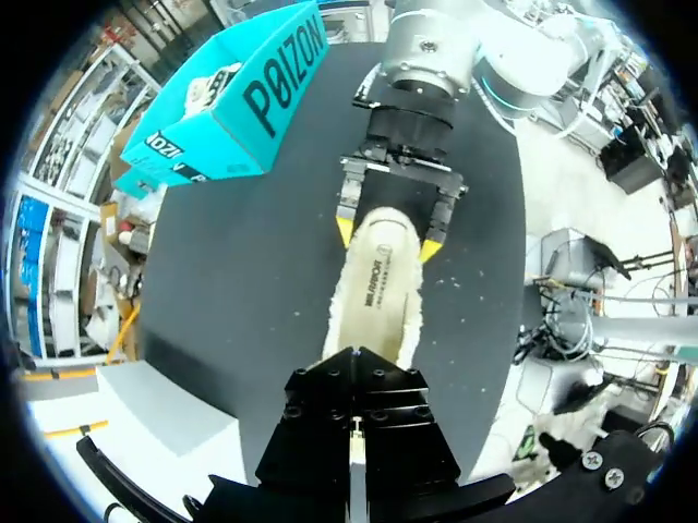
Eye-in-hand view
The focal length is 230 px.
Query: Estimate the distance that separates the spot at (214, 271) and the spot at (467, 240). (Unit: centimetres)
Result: Somewhere around 36.6 cm.
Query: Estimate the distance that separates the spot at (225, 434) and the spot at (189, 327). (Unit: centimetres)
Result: Somewhere around 18.5 cm.
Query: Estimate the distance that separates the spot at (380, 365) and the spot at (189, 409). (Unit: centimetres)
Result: Somewhere around 37.1 cm.
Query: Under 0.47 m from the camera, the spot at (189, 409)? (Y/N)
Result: Y.
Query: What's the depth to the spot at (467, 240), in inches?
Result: About 10.5 in.
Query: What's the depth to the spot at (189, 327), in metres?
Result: It's roughly 0.305 m from the lens.
